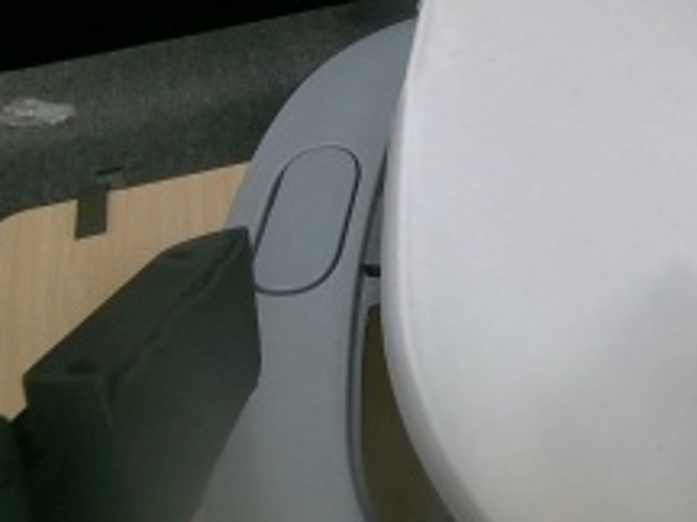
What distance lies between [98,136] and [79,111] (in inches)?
4.06

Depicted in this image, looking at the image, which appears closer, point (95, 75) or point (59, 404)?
point (59, 404)

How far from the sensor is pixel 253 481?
0.432 ft

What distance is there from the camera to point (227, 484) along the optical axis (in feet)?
0.440

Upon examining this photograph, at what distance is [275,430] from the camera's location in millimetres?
135

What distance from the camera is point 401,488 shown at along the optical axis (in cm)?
12.4

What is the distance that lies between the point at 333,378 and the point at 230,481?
2.5cm

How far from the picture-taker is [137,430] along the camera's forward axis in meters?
0.072

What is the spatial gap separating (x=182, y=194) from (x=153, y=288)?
17.42 inches

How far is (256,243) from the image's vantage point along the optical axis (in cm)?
16.3

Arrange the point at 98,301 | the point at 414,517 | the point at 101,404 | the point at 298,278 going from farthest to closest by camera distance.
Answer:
the point at 98,301 → the point at 298,278 → the point at 414,517 → the point at 101,404

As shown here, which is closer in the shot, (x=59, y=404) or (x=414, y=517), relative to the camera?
(x=59, y=404)

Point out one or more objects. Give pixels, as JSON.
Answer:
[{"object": "lid", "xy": [685, 259]}]

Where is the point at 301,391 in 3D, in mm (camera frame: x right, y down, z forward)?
(-8, 25, 138)

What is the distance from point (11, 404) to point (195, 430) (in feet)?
1.323

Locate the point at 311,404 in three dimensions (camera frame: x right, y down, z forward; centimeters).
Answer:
(-0.6, 2.7, 13.6)

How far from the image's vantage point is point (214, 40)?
5.519 feet

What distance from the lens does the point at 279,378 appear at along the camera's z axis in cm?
14.1
